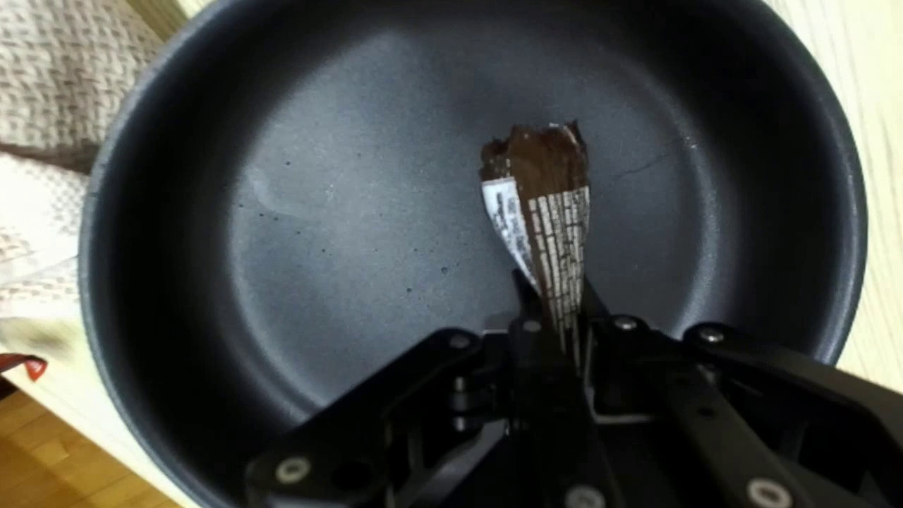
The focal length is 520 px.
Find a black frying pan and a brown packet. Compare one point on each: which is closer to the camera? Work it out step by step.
Black frying pan: at (290, 242), depth: about 23.2 cm
Brown packet: at (534, 177), depth: about 13.2 cm
Comparison: 13.2 < 23.2
Answer: brown packet
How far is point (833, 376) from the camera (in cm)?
10.8
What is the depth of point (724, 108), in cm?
19.9
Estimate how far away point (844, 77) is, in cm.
22.0
